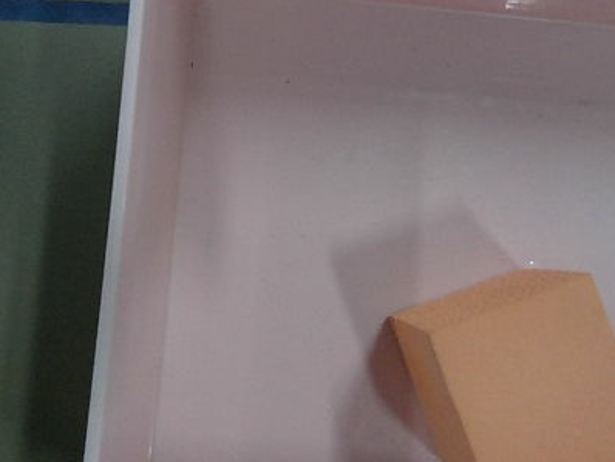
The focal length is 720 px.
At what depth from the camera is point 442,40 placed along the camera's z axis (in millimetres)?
313

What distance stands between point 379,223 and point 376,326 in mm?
43

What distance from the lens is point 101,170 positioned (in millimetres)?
294

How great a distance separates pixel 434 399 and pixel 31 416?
0.16 m

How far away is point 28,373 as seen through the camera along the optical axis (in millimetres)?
288

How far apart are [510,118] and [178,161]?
0.473ft

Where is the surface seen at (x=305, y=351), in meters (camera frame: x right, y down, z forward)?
(-0.001, 0.050, 0.300)

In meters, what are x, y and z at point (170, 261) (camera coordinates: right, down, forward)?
(-0.056, 0.013, 0.291)

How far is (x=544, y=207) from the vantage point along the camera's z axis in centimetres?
31.5

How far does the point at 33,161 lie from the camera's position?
0.29m

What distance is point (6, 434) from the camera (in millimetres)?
286

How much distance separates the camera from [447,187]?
0.31 meters

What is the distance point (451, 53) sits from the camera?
31.3cm

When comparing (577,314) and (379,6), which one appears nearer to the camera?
(577,314)

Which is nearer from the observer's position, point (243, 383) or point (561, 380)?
point (561, 380)

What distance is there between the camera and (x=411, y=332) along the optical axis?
27.4cm

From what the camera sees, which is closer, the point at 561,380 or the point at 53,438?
the point at 561,380

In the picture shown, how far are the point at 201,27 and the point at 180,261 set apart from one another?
0.329 feet

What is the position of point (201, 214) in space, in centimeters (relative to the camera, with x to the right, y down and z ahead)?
(-4.4, -0.7, 29.8)

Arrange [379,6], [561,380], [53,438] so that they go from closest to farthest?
[561,380]
[53,438]
[379,6]

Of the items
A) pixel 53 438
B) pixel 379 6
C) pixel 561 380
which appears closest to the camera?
pixel 561 380

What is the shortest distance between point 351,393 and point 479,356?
0.07 metres

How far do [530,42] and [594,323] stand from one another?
13.1 cm
